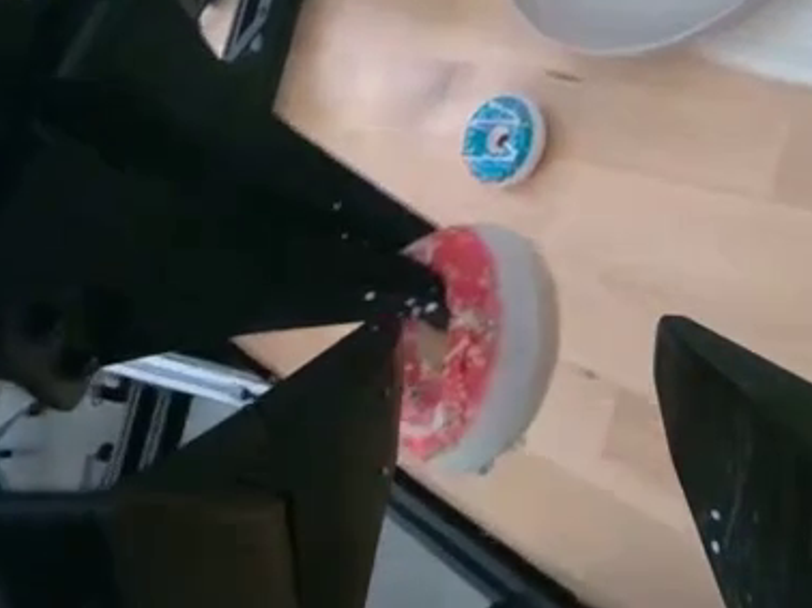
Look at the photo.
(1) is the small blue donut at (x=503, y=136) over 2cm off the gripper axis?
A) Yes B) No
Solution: A)
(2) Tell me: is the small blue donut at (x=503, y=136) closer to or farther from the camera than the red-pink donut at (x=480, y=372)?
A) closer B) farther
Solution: B)
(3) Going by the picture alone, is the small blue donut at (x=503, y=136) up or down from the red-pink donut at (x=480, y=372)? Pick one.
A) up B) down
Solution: A)
